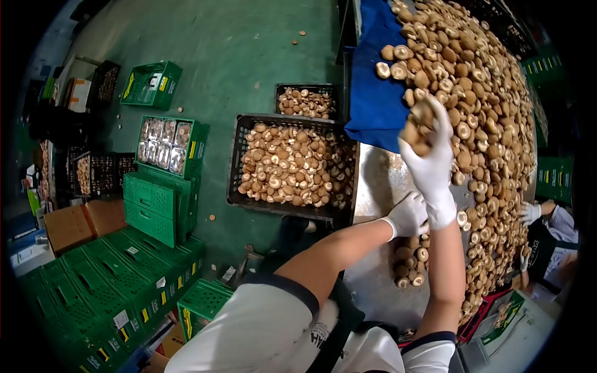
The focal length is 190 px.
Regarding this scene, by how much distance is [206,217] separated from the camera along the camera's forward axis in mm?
1332

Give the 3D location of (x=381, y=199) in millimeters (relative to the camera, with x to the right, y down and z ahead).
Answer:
(211, 32, 436)

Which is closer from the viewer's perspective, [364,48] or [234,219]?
[364,48]

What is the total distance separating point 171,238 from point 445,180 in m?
1.35

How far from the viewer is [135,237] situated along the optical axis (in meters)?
1.03

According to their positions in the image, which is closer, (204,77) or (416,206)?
(416,206)

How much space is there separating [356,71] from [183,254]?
53.75 inches

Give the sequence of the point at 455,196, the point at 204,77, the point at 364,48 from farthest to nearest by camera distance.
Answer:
the point at 204,77 > the point at 455,196 > the point at 364,48

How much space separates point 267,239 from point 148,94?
1640 millimetres

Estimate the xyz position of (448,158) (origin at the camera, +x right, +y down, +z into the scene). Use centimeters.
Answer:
(21.8, -4.1, 20.7)

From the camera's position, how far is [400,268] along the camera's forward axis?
0.44 meters

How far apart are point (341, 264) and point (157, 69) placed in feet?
6.26

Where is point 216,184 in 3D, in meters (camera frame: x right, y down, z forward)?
(-0.586, -0.019, 1.339)

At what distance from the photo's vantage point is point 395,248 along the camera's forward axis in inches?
17.75

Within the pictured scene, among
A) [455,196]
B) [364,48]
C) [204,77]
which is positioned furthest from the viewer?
[204,77]

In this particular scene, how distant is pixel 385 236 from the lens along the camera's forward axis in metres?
0.36

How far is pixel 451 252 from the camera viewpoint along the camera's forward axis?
217 millimetres

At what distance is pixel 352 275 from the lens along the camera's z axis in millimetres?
460

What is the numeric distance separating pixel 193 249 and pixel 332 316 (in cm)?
129.1

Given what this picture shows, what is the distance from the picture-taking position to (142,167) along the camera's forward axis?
4.007 feet

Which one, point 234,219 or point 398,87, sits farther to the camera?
point 234,219

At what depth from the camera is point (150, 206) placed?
1.01 metres

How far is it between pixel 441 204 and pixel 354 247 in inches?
6.07
